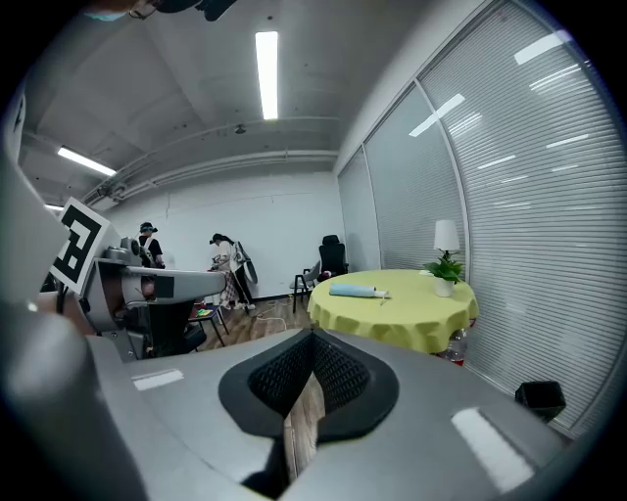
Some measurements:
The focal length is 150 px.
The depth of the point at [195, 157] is eight feet.
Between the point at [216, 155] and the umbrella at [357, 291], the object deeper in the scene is the point at [216, 155].
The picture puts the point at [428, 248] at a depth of four feet.
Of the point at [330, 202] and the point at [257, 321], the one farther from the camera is the point at [330, 202].
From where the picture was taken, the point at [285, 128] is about eight feet away.
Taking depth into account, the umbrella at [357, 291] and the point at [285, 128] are ten feet apart.
